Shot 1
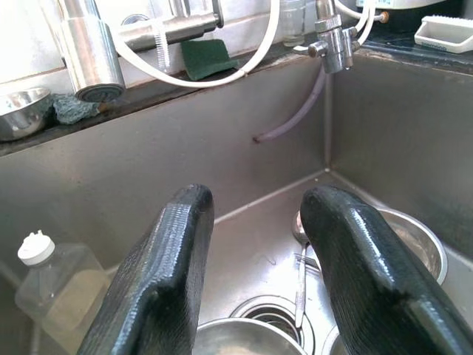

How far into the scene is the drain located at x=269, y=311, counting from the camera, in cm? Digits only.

35.3

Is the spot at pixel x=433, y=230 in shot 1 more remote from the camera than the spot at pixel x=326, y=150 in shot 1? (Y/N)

N

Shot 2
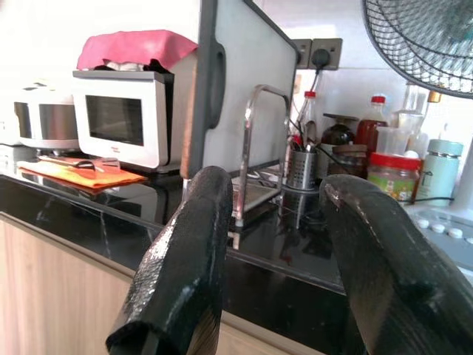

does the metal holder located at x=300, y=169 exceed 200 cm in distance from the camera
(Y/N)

N

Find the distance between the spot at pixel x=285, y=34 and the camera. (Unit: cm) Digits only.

59.7

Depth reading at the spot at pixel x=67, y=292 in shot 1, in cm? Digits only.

29.3

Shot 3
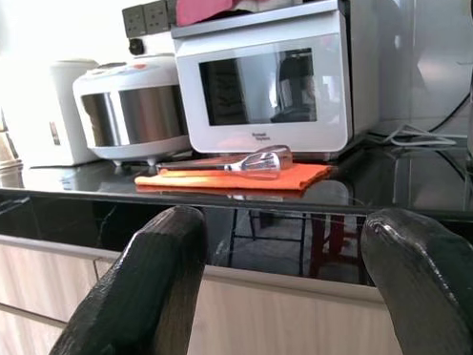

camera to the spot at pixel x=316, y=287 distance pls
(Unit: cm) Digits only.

45.7

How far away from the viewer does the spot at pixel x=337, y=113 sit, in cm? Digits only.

61.6

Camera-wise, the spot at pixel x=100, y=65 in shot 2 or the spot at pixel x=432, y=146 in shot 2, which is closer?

spot at pixel x=432, y=146 in shot 2

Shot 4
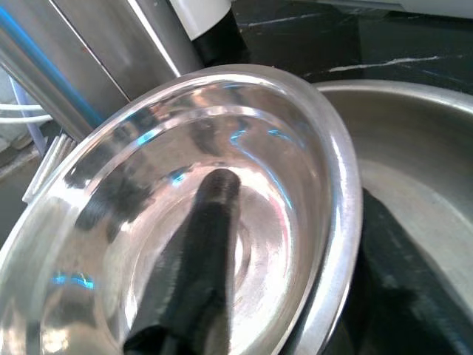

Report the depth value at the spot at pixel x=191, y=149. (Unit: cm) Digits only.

15.1

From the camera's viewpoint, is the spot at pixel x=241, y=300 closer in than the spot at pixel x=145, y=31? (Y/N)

Y

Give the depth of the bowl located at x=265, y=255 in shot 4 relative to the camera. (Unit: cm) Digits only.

11.7

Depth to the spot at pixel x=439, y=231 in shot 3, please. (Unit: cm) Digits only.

7.4

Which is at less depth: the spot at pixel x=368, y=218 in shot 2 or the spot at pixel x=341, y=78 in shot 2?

spot at pixel x=368, y=218 in shot 2

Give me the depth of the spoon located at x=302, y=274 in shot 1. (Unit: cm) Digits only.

38.6

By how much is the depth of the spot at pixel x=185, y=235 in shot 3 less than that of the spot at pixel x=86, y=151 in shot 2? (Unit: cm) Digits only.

75.9

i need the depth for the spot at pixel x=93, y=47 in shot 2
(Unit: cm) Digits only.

79.6

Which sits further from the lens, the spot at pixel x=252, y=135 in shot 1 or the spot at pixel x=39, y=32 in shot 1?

spot at pixel x=252, y=135 in shot 1

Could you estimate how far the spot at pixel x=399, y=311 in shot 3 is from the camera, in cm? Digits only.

8.1

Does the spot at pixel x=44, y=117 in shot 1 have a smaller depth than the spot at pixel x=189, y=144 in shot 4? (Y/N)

N

